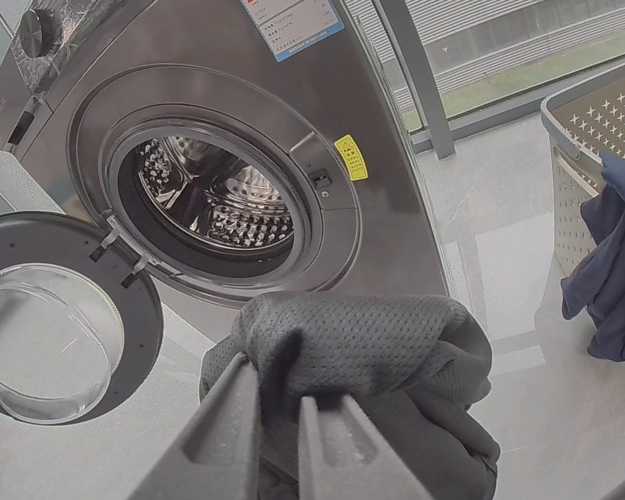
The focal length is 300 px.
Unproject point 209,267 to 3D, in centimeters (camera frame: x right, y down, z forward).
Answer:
(-19.0, 3.6, 54.2)

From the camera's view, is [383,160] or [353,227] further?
[353,227]

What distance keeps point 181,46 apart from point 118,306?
0.47 meters

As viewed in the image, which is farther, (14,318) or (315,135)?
(14,318)

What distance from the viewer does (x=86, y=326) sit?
0.40m

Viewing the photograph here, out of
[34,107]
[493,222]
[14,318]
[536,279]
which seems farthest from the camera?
[493,222]

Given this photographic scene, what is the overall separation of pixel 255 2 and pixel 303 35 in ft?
0.16

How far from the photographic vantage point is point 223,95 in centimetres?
26.5

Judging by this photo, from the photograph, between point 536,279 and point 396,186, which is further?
point 536,279

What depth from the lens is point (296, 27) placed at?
0.20 metres

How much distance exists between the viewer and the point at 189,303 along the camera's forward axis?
61.4cm

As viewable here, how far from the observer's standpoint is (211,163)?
2.272ft

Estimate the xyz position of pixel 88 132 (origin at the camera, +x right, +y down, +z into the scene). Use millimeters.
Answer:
(-304, -151, 314)

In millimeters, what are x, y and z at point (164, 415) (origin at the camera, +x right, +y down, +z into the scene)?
(-417, 509, 782)

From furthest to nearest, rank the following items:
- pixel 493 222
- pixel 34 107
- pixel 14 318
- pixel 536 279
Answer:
pixel 493 222 > pixel 536 279 > pixel 14 318 > pixel 34 107

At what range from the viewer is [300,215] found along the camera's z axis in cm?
37.7

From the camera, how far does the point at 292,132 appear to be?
0.958 ft

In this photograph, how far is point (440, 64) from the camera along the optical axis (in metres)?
0.86

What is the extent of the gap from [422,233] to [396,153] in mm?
122

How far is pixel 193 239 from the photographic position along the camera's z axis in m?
0.56

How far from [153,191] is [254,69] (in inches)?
14.76

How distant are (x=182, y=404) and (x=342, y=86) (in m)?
0.90

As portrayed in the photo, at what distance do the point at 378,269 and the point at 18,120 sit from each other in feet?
1.94
